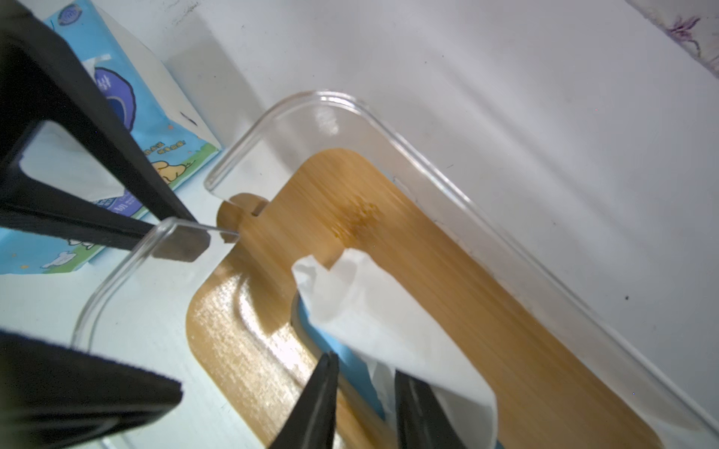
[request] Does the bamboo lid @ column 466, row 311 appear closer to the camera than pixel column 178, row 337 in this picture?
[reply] yes
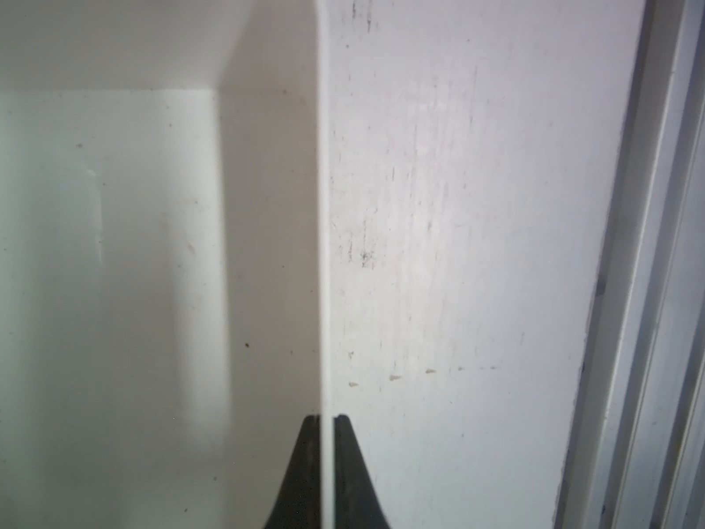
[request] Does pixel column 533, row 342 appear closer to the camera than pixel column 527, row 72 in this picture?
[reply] no
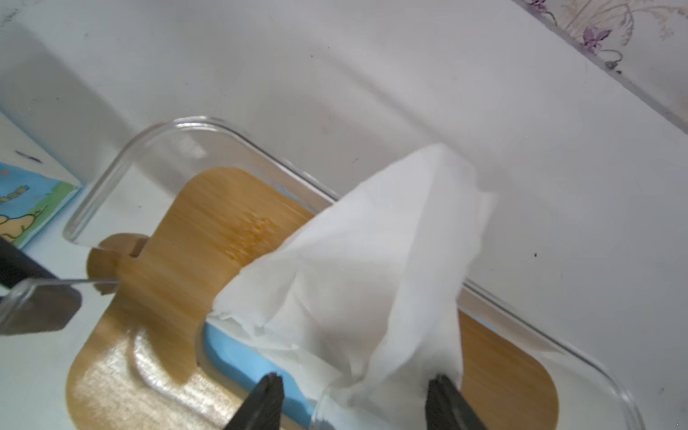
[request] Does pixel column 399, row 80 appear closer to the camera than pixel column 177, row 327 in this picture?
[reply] no
